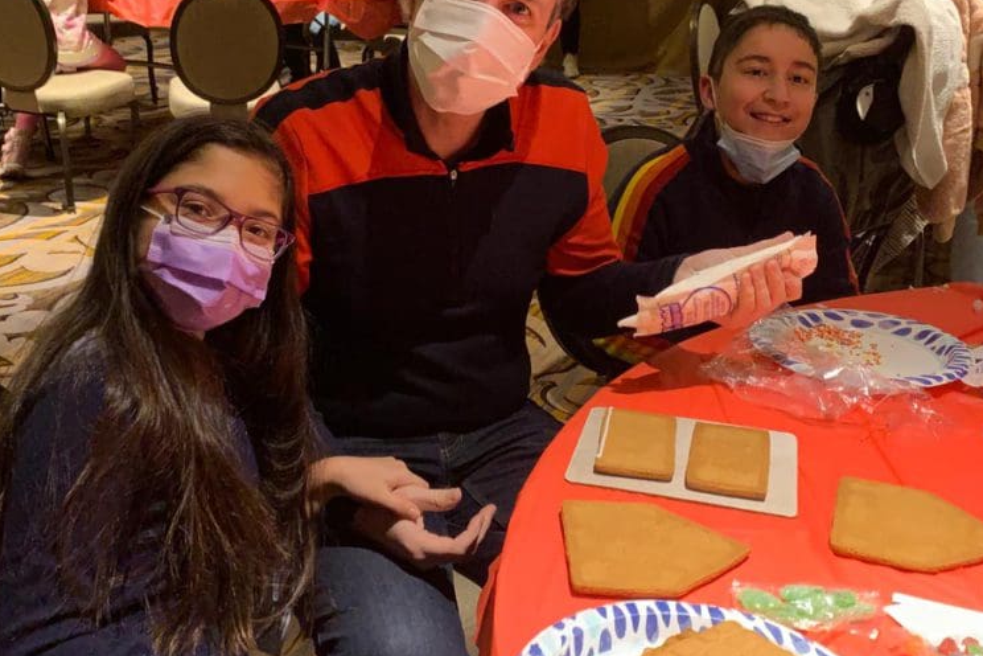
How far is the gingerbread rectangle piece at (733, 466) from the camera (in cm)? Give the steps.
Edges: (688, 455), (770, 467)
Actual size ≈ 9.5 cm
Size in the image = √((770 − 688)² + (467 − 455)²) = 83 px
Focal length ≈ 1050 px
Depth = focal length × actual size / size in the image = 1050 × 9.5 / 83 = 120.2 cm
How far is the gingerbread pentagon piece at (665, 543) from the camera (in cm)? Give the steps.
Edges: (563, 545), (749, 554)
Actual size ≈ 18.3 cm
Size in the image = √((749 − 563)² + (554 − 545)²) = 186 px
Depth = focal length × actual size / size in the image = 1050 × 18.3 / 186 = 103.3 cm
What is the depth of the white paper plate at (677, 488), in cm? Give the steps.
Edges: (575, 444), (797, 478)
Actual size ≈ 25.5 cm
Size in the image = √((797 − 575)² + (478 − 444)²) = 225 px
Depth = focal length × actual size / size in the image = 1050 × 25.5 / 225 = 119.0 cm
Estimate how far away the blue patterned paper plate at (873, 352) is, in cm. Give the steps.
Edges: (748, 334), (970, 358)
Actual size ≈ 33.0 cm
Size in the image = √((970 − 748)² + (358 − 334)²) = 223 px
Depth = focal length × actual size / size in the image = 1050 × 33.0 / 223 = 155.4 cm
